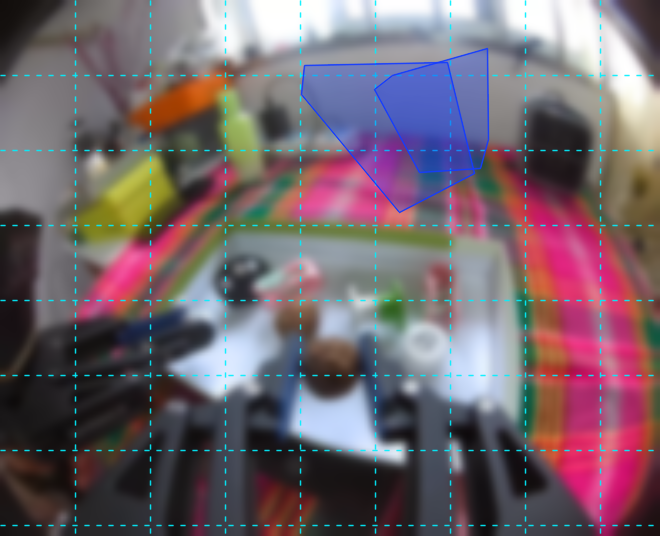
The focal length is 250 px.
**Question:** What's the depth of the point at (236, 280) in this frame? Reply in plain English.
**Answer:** The depth is 18.9 centimetres.

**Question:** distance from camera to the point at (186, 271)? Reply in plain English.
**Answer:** Maybe 19.1 centimetres.

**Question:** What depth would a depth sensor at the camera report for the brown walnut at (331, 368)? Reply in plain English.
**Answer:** Estimated at 10.2 centimetres.

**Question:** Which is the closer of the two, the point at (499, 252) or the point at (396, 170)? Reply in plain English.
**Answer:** The point at (499, 252) is in front.

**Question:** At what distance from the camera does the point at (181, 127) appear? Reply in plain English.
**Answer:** Estimated at 42.6 centimetres.

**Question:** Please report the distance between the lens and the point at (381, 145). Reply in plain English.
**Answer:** About 38.7 centimetres from the camera.

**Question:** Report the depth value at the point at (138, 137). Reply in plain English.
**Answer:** 42.1 centimetres or so.

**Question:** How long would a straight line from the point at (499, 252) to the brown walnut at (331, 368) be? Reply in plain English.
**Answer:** 14.1 centimetres

